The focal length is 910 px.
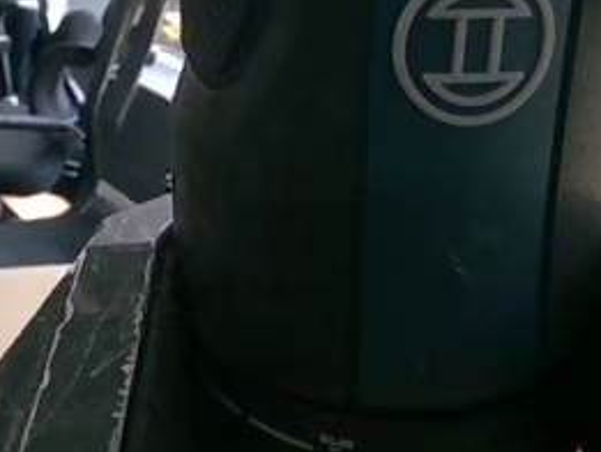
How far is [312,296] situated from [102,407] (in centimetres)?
1.7

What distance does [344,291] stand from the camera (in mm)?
69

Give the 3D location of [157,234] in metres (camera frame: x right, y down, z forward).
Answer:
(-0.012, 0.001, 0.080)

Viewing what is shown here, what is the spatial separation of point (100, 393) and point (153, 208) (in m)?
0.028

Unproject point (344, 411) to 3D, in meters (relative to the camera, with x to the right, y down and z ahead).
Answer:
(0.004, 0.015, 0.074)

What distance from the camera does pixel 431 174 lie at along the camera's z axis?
0.064m

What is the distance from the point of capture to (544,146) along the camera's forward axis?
0.066 metres

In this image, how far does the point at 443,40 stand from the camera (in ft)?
0.199

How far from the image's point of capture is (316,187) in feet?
0.214

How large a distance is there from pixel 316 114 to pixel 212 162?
11mm

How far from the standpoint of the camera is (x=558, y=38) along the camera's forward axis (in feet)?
0.205

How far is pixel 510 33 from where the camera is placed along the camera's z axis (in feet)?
0.201

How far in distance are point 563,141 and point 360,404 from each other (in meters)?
0.026

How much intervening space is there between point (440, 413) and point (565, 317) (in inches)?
0.51

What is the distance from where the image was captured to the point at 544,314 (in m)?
0.073

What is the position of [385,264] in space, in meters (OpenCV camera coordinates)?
(0.006, 0.003, 0.067)

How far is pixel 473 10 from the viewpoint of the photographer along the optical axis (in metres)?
0.060

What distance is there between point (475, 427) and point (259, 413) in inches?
0.70
